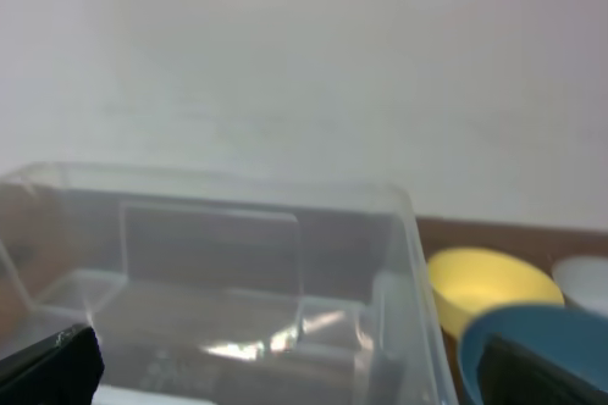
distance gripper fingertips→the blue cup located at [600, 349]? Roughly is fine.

0.33 m

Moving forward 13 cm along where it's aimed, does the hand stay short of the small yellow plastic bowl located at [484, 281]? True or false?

True

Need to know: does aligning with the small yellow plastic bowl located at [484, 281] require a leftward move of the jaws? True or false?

False

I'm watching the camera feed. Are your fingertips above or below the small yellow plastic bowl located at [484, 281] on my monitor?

Below

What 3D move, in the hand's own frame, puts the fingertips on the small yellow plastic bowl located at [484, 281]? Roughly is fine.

0.22 m right, 0.17 m down, 0.30 m forward

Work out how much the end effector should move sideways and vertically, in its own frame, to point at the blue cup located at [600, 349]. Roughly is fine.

0.24 m right, 0.15 m down

